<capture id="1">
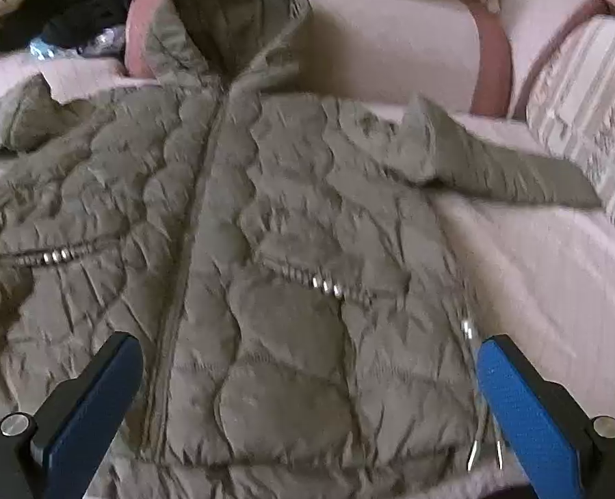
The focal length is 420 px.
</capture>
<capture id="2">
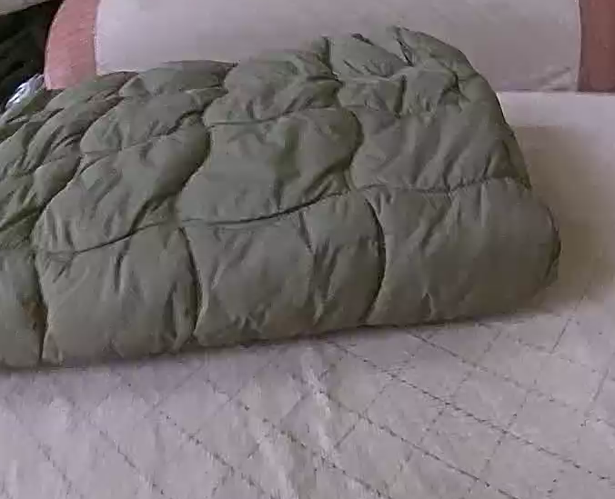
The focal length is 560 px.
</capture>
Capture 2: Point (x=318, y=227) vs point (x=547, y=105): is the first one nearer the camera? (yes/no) Yes
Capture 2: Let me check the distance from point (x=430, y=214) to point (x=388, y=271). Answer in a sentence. Measured point to point, point (x=430, y=214) and point (x=388, y=271) are 3.9 cm apart.
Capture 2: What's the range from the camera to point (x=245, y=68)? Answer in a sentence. Point (x=245, y=68) is at a depth of 45.7 cm.
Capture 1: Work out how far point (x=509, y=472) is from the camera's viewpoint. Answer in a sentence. Point (x=509, y=472) is at a depth of 28.4 cm.
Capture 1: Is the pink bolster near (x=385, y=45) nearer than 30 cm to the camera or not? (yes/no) No
